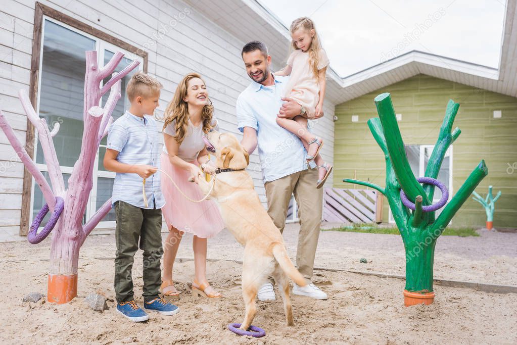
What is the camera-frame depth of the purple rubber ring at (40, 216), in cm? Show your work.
Edge pixels: (59, 197), (32, 244)
True span across the line of sight ~ 33.5 cm
Span in pixels = sqrt((59 - 32)**2 + (244 - 197)**2) = 54 px
Focal length ~ 370 px
Depth = focal length * true span / span in pixels = 370 * 33.5 / 54 = 229.5 cm
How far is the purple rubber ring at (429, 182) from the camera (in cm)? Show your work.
Edge pixels: (400, 194), (449, 194)
True span across the line of sight ~ 31.6 cm
Span in pixels = 449 - 400 = 49 px
Depth = focal length * true span / span in pixels = 370 * 31.6 / 49 = 238.6 cm
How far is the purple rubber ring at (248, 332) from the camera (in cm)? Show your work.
Edge pixels: (227, 327), (265, 334)
True span across the line of sight ~ 20.5 cm
Span in pixels = sqrt((265 - 227)**2 + (334 - 327)**2) = 39 px
Depth = focal length * true span / span in pixels = 370 * 20.5 / 39 = 194.5 cm
